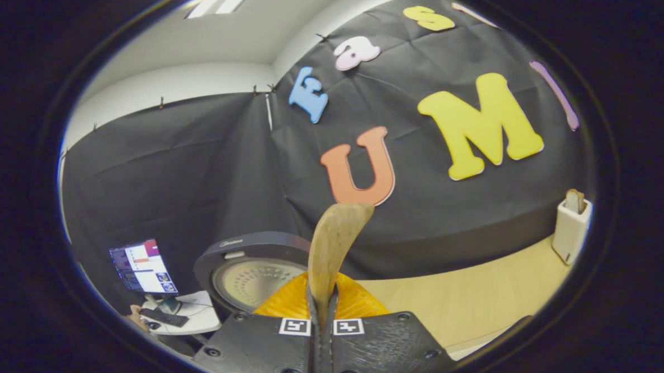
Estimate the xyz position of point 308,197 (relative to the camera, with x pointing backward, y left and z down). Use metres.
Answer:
(-0.898, 0.114, 0.057)

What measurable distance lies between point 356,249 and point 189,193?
93.6 cm

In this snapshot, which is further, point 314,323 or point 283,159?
point 283,159

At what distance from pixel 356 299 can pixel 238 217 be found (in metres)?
0.894

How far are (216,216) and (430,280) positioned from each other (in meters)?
1.007

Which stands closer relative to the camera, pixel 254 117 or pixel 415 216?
pixel 415 216

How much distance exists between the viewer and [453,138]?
46.9 centimetres

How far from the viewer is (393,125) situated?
1.961 ft

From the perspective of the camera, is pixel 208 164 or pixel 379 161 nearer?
pixel 379 161

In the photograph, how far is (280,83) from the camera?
0.977 metres

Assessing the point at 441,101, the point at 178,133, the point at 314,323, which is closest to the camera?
the point at 314,323

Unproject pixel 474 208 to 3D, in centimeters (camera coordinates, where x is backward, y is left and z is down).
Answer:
(-45.0, -44.8, 6.4)

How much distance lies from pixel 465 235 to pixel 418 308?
11.95 inches

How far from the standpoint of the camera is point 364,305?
8.0cm

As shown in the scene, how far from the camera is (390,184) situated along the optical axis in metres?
0.637

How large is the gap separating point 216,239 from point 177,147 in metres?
0.670

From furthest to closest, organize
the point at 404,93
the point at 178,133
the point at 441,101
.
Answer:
the point at 178,133 → the point at 404,93 → the point at 441,101

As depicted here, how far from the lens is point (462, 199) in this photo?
47.5cm

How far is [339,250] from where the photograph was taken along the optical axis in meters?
0.095

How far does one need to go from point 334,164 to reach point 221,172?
23.03 inches

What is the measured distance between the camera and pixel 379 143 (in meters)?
0.644

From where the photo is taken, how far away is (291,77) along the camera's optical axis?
2.975 ft

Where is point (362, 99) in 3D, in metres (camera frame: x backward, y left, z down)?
(-0.656, -0.126, -0.394)
